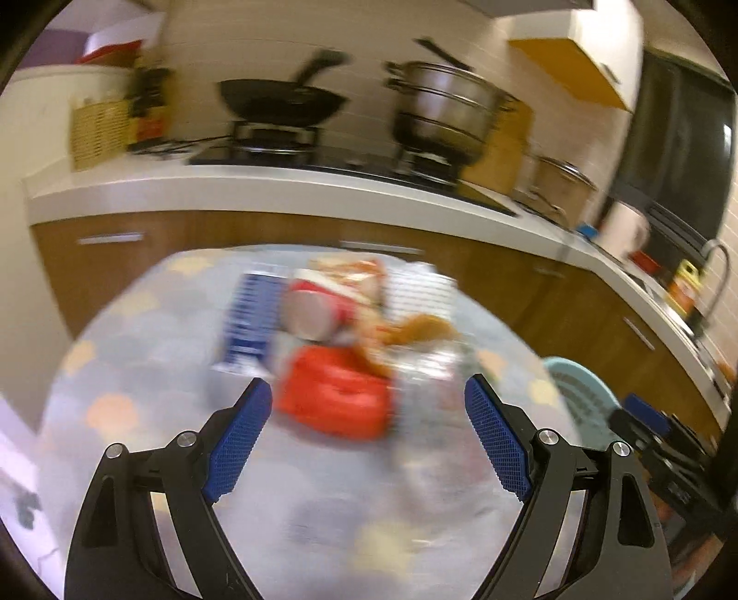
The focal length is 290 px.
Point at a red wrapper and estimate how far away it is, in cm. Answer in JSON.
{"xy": [334, 397], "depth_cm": 19.2}
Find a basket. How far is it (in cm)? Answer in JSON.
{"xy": [581, 392], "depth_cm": 46.3}
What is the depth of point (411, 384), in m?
0.202
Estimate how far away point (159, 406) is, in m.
0.175
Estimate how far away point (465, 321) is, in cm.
37.7
